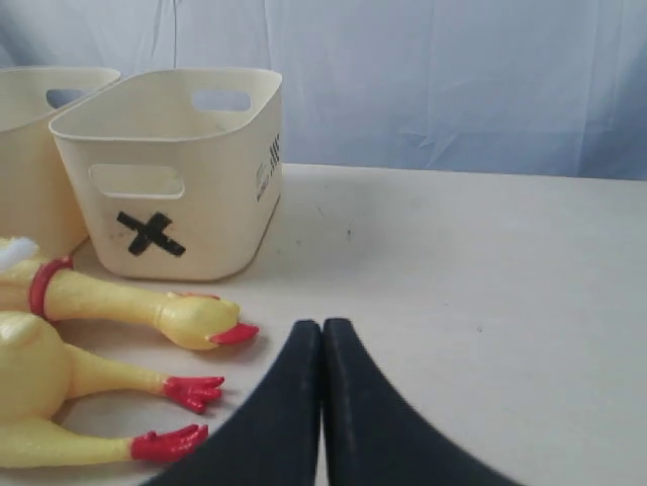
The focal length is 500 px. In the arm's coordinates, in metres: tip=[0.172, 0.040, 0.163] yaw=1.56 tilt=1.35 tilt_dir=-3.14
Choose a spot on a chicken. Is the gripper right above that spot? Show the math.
Chicken: pixel (45, 372)
Going straight down, the gripper lands: below the picture
Error right in the picture: about -0.175 m
Error up in the picture: about 0.130 m
Picture right, in the arm's axes = (cos(yaw), sin(yaw)) = (cos(1.56), sin(1.56)) = (0.011, 1.000)
Picture up, in the arm's axes = (-sin(yaw), cos(yaw)) = (-1.000, 0.011)
Move = error right * picture right + error up * picture up = -0.175 * (0.011, 1.000) + 0.130 * (-1.000, 0.011) = (-0.132, -0.174) m
New position = tip + move = (0.172, 0.040) + (-0.132, -0.174) = (0.040, -0.134) m
Distance to move = sqrt((-0.132)^2 + (-0.174)^2) = 0.218 m
Lined up (within 0.02 m)? 0.218 >= 0.02, so no
